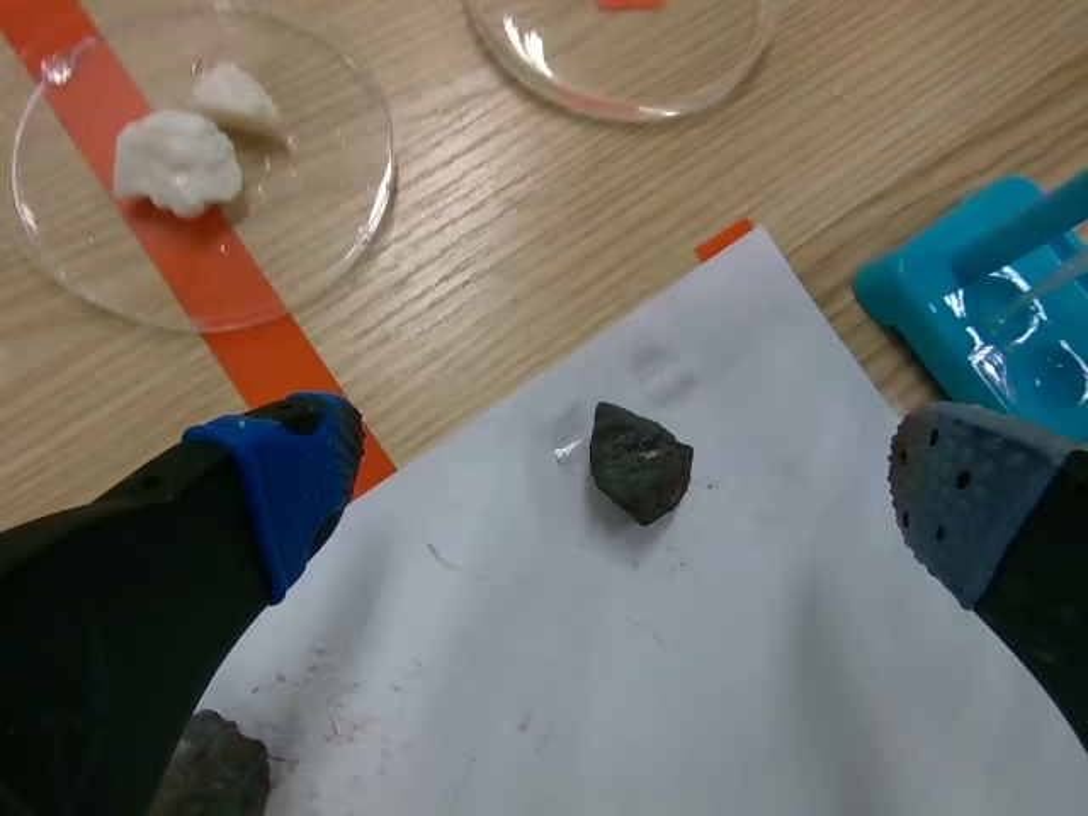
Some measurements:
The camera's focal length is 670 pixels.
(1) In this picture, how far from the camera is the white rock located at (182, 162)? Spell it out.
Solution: Six inches.
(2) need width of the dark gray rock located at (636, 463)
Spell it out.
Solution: One inch.
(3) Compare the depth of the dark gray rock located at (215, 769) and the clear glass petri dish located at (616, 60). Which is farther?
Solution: The clear glass petri dish.
